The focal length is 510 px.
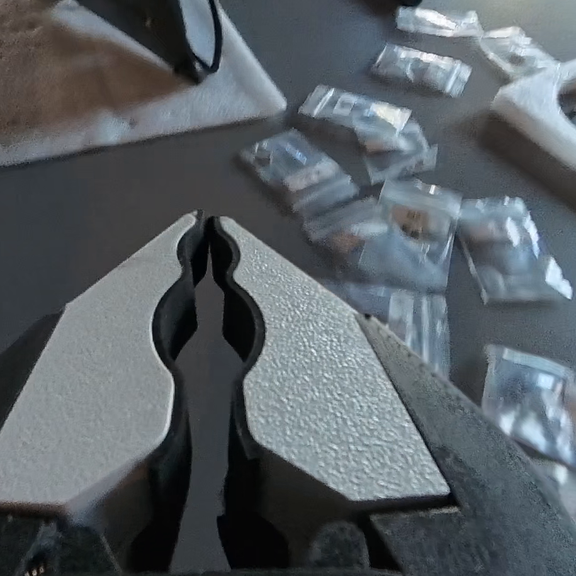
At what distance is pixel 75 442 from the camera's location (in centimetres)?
6.9

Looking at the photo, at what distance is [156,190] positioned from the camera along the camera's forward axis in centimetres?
27.1

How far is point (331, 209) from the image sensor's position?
0.276 meters

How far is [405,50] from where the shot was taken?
37.8 cm

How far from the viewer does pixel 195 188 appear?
276 millimetres

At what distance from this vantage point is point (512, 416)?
21.6 cm

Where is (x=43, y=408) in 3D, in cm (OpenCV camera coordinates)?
(-3.8, 1.8, 7.3)

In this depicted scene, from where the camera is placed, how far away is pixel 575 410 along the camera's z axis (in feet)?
0.727

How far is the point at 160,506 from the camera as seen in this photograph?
74 mm

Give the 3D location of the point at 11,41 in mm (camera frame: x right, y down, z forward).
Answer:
(-210, -186, 342)

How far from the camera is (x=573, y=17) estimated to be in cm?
43.5
